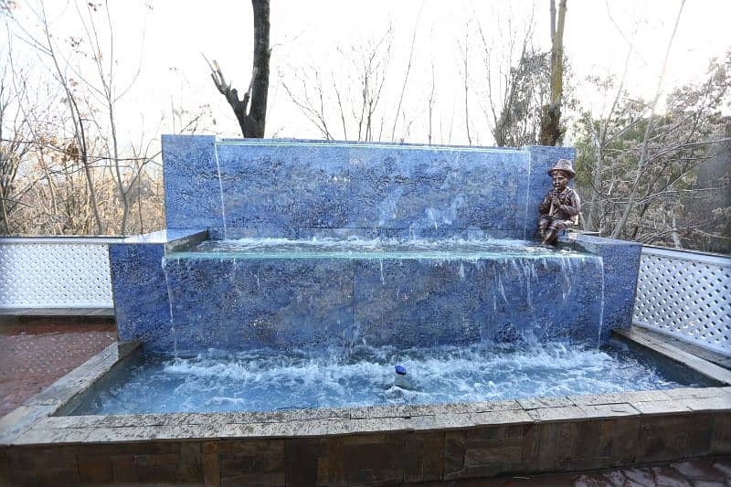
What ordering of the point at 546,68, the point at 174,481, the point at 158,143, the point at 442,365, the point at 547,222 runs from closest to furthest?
the point at 174,481
the point at 442,365
the point at 547,222
the point at 158,143
the point at 546,68

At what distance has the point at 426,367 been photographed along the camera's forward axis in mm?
2863

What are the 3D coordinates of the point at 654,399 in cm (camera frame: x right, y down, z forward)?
(177, 96, 211)

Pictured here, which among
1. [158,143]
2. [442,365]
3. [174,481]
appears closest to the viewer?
[174,481]

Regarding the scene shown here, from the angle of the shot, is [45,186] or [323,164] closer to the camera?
[323,164]

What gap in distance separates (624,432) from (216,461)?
7.37 feet

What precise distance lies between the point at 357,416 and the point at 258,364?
1328 millimetres

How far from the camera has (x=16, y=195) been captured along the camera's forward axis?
24.8 ft

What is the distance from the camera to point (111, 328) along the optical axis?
396cm

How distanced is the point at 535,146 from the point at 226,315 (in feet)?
14.3

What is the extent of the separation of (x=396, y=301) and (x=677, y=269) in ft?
9.92

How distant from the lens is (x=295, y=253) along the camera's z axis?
3184 mm

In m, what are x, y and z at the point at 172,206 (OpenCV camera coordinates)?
(-2.36, -0.46, 4.19)

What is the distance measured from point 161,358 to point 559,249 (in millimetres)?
4162

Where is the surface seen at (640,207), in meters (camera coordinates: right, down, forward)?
(7.56, -0.98, 9.44)

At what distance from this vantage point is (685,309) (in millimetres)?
3490

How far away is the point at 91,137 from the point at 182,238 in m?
6.53

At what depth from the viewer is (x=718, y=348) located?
3.23 metres

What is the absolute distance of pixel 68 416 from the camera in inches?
75.2

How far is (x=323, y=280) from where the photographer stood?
9.87 ft

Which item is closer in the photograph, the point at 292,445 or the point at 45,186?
the point at 292,445

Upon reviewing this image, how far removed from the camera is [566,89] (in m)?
10.1
